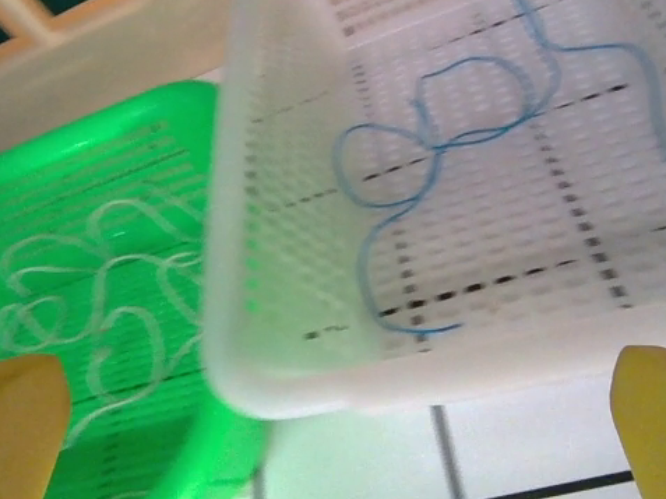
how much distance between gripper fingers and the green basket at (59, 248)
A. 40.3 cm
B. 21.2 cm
A
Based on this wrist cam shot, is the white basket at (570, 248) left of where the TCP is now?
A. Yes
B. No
B
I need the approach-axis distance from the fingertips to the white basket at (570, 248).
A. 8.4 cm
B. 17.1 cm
B
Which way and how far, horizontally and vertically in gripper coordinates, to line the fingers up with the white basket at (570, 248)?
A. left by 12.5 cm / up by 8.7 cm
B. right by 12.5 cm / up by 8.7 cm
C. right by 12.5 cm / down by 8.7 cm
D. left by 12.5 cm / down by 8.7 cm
C
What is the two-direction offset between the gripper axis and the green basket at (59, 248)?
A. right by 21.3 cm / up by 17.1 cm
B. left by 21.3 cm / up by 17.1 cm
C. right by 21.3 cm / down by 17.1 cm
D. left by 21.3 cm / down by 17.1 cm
D
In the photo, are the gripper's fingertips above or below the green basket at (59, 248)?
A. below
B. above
A
